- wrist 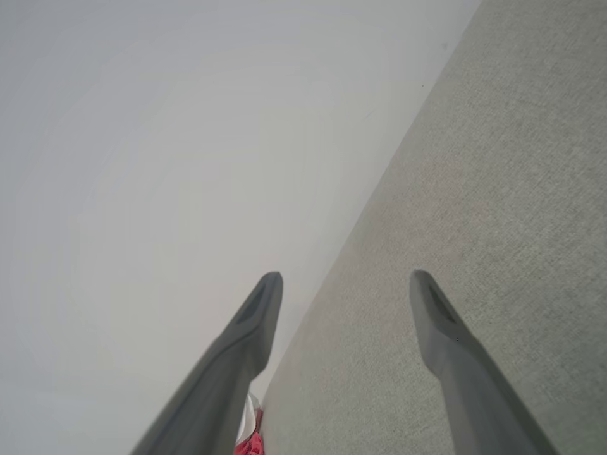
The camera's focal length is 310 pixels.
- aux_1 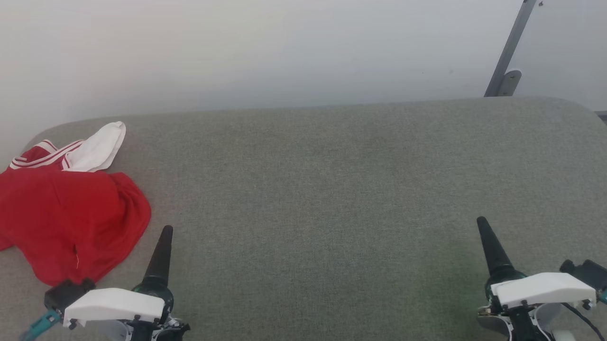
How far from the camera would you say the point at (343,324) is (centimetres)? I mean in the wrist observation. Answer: 34.5 centimetres, roughly.
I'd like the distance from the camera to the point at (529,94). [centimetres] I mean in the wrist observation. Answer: About 18.2 centimetres from the camera.
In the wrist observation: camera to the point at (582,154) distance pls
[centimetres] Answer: About 13.8 centimetres from the camera.
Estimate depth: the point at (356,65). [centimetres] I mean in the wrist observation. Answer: Somewhere near 50.7 centimetres.
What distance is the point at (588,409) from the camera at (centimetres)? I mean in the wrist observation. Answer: Looks like 10.9 centimetres.
